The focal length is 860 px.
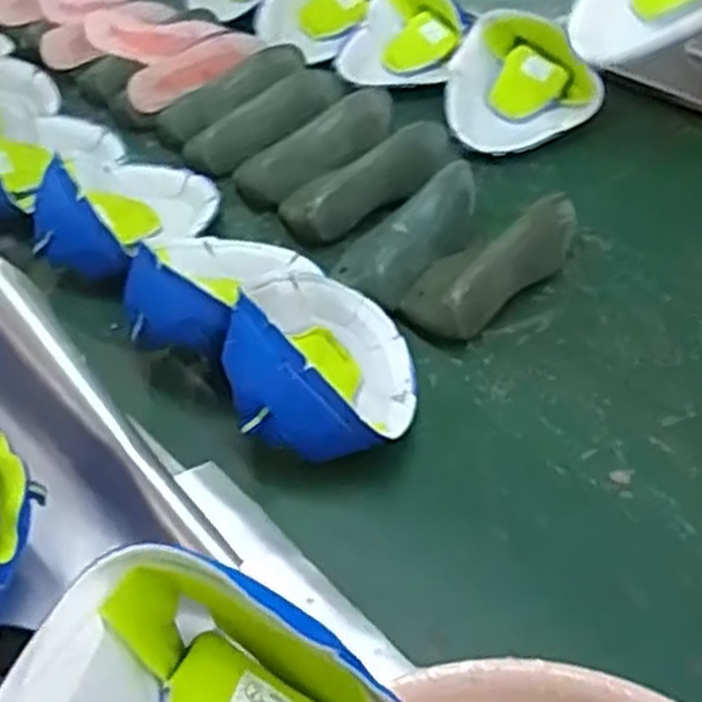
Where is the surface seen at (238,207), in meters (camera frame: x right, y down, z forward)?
(-0.135, -0.167, 1.051)

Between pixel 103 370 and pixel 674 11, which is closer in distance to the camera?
pixel 103 370

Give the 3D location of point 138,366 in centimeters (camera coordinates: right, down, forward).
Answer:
(-21.3, 1.9, 86.3)

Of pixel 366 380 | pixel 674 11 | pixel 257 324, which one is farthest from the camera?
pixel 674 11

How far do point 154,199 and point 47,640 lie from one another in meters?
0.819

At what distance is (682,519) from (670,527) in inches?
0.50

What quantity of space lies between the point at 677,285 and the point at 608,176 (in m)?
0.189

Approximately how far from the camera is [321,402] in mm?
698

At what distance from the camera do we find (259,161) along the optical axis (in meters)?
1.017

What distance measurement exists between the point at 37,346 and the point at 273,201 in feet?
1.222

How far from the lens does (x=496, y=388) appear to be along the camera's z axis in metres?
0.809

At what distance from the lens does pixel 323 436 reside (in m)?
0.700

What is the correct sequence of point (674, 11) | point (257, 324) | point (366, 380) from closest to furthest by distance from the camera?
point (257, 324) → point (366, 380) → point (674, 11)

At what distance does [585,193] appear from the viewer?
1010mm

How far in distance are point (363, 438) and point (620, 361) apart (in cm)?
28.6

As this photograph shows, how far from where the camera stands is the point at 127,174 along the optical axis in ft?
3.427

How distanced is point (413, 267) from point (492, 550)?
12.31 inches

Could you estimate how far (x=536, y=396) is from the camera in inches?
31.48

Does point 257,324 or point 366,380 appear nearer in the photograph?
point 257,324

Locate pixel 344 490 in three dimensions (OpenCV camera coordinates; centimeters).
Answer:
(-0.5, 12.1, 72.4)

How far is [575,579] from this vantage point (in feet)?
2.149

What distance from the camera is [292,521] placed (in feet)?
2.330
